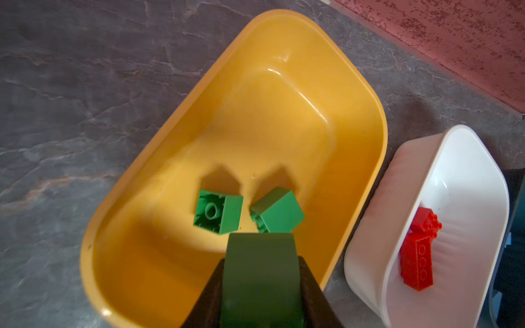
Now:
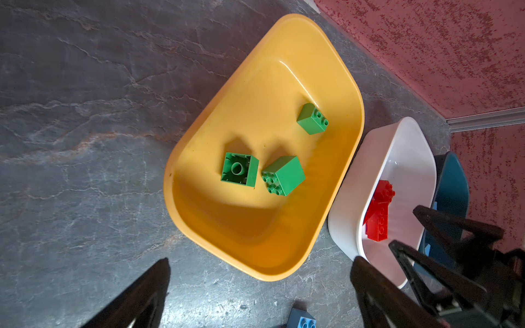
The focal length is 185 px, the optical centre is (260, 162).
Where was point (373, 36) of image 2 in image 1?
[405, 20]
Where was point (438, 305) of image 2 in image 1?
out of view
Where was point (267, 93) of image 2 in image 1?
[256, 111]
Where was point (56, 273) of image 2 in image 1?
out of view
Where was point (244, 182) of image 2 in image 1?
[218, 229]
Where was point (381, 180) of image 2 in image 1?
[420, 209]
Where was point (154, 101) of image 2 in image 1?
[115, 136]
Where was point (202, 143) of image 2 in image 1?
[172, 179]
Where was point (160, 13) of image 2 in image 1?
[121, 35]
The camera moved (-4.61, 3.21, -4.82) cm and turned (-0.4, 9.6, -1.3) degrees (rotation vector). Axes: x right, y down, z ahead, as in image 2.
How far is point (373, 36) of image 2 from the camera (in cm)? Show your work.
In image 1: (405, 20)
Lens distortion: small, but non-square pixels can throw off triangulation
Depth: about 36.4 cm
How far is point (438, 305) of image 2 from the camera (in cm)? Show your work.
In image 1: out of view, so can't triangulate
Depth: about 19.3 cm
